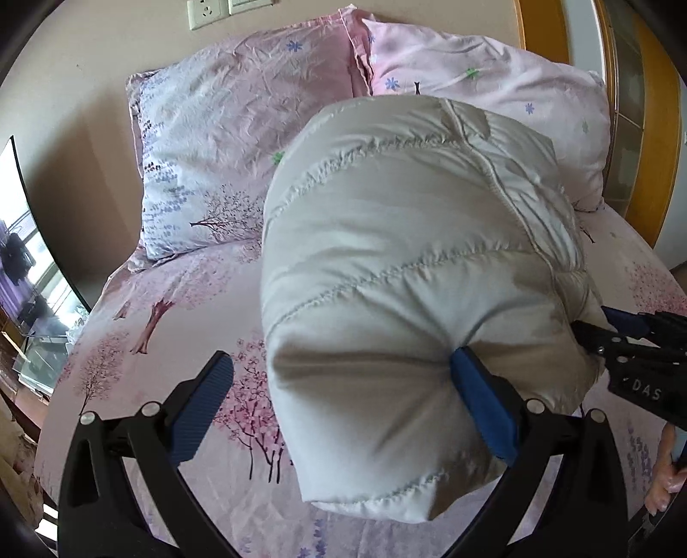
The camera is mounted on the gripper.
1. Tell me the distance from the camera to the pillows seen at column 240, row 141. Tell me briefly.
Roughly 34 centimeters from the viewpoint.
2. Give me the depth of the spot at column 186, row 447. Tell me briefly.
Around 6 centimeters.
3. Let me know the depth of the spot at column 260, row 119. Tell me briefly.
Maybe 33 centimeters.
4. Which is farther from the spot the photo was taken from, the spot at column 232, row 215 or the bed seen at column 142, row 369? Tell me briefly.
The farther one is the spot at column 232, row 215.
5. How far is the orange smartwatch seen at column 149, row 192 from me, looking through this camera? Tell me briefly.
No orange smartwatch in view, so I can't say.
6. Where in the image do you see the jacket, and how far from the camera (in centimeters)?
column 408, row 274, 11 centimeters
